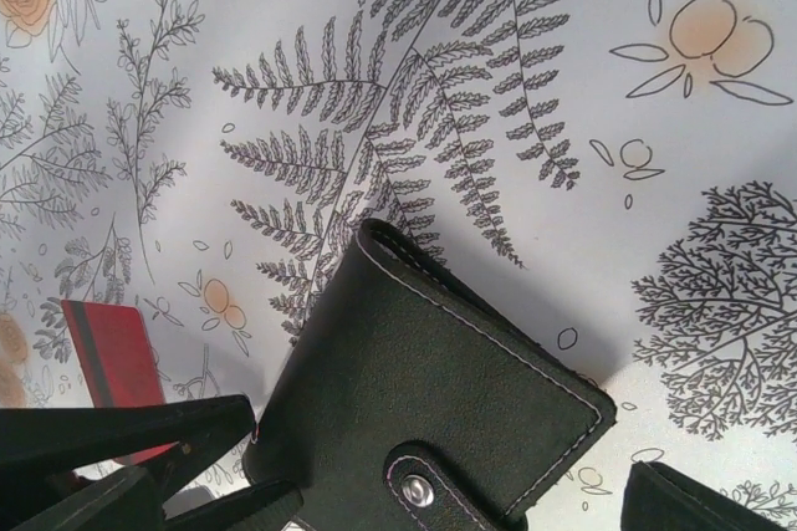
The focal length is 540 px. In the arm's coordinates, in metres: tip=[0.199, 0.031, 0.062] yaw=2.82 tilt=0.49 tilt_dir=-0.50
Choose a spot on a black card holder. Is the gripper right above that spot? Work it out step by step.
Black card holder: at (429, 422)
Spot straight below the gripper: (478, 389)
Offset right in the picture ≈ -0.013 m
Offset up in the picture ≈ -0.013 m
Picture right, in the arm's axes = (cos(yaw), sin(yaw)) = (cos(2.82), sin(2.82)) = (-0.949, 0.316)
Picture up, in the arm's axes = (-sin(yaw), cos(yaw)) = (-0.316, -0.949)
Move = offset right · picture right + offset up · picture up = -0.013 · (-0.949, 0.316) + (-0.013) · (-0.316, -0.949) = (0.016, 0.008) m
Target = tip + move = (0.199, 0.031) + (0.016, 0.008) = (0.215, 0.039) m
Distance to move = √(0.016² + 0.008²) = 0.018 m
Lined up (within 0.02 m)? 0.018 < 0.02, so yes
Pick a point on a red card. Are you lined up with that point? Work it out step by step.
Red card: at (111, 342)
Spot straight below the gripper: (478, 389)
Offset right in the picture ≈ -0.168 m
Offset up in the picture ≈ -0.027 m (measured in the arm's xy plane; from this camera angle, the point appears above the landing spot)
Picture right, in the arm's axes = (cos(yaw), sin(yaw)) = (cos(2.82), sin(2.82)) = (-0.949, 0.316)
Picture up, in the arm's axes = (-sin(yaw), cos(yaw)) = (-0.316, -0.949)
Move = offset right · picture right + offset up · picture up = -0.168 · (-0.949, 0.316) + (-0.027) · (-0.316, -0.949) = (0.168, -0.027) m
Target = tip + move = (0.199, 0.031) + (0.168, -0.027) = (0.367, 0.004) m
Distance to move = √(0.168² + (-0.027)²) = 0.170 m
Lined up (within 0.02 m)? 0.170 ≥ 0.02, so no
